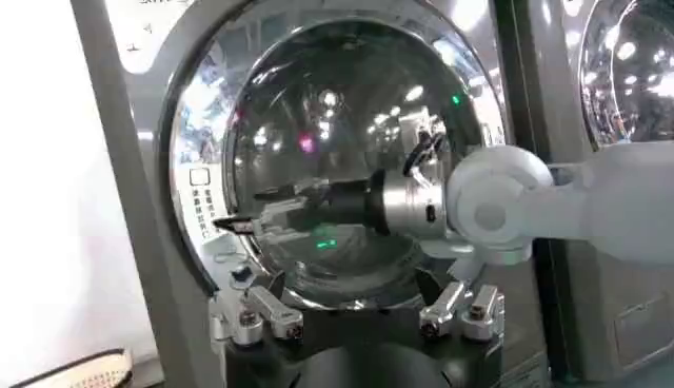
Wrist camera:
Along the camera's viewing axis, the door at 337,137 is 545 millimeters out.
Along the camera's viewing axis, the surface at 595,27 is 701 millimeters out.
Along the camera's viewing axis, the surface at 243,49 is 467 millimeters out.
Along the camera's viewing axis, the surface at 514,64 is 702 millimeters out.
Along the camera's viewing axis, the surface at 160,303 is 466 millimeters out.
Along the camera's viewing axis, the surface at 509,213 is 299 millimeters out.
